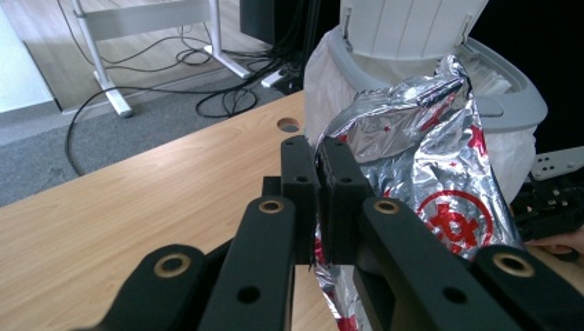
3D dist the point at (120, 268) to the point at (394, 229): 39.5cm
estimated depth of the point at (431, 247): 6.0cm
line length the point at (230, 33) to the point at (194, 233): 228.4cm
deeper object, the point at (120, 268) vs the point at (230, 33): The point at (230, 33)
real distance the point at (94, 159) to the point at (75, 233): 108.5cm
distance from camera to the point at (75, 233): 39.0cm
the point at (394, 229) depth from viewpoint: 6.6cm
